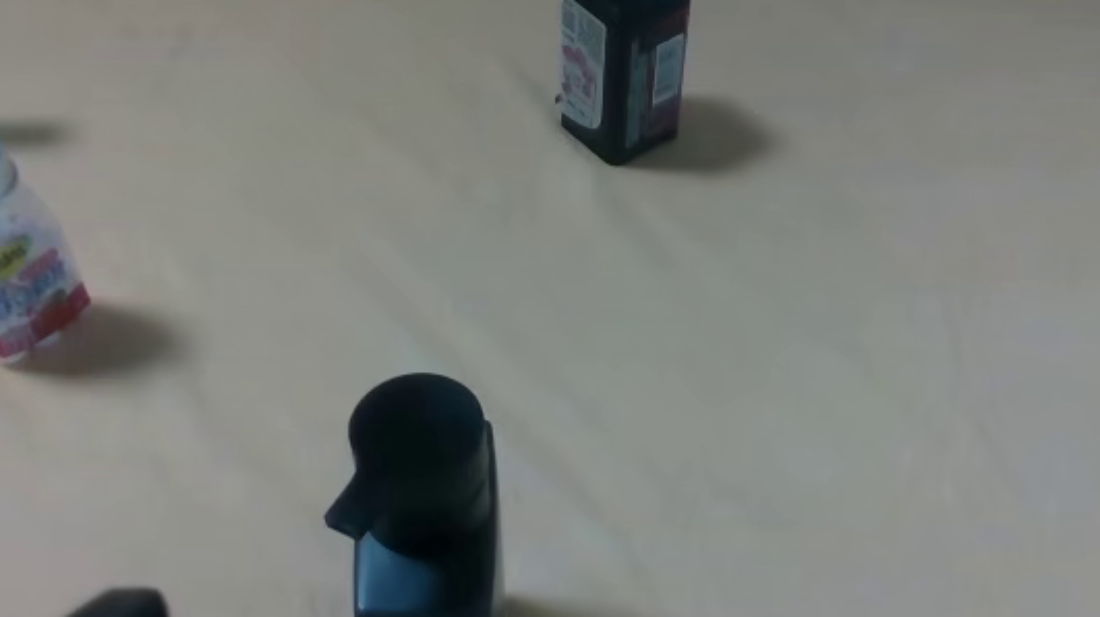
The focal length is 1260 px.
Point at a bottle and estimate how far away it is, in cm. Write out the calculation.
Pixel: (417, 506)
Endpoints: (356, 581), (500, 574)
Size in the image = sqrt((500 - 356)^2 + (581 - 574)^2) = 144 px
True size: about 3.7 cm
Distance = focal length * true size / size in the image = 1260 * 3.7 / 144 = 32.4 cm
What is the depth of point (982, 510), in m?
0.456
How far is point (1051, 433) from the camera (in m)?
0.480
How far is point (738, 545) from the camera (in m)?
0.441
